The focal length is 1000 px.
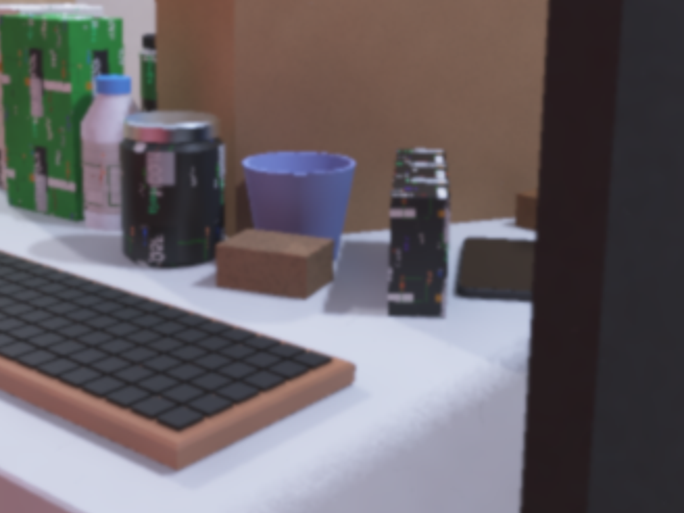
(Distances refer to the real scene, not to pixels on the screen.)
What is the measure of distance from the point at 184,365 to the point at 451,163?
417 millimetres

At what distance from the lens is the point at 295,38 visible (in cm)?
81.0

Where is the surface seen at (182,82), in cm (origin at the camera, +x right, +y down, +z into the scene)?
(-15.4, -16.9, 96.8)

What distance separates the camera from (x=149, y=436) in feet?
1.577

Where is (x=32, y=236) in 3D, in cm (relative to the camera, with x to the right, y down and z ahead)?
(-25.9, -1.8, 85.8)

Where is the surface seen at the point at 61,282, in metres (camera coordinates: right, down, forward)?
(-0.187, 0.017, 0.686)

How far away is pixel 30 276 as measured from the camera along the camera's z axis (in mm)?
698

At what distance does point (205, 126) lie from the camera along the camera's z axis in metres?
0.754

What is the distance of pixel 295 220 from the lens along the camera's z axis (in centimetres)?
76.1

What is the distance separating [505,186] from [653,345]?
2.120 ft

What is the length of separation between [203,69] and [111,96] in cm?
8.5

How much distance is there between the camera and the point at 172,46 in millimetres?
997

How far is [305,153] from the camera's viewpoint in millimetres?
826

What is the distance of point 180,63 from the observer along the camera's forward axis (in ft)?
3.181

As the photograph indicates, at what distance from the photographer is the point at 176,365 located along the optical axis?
55.1 centimetres
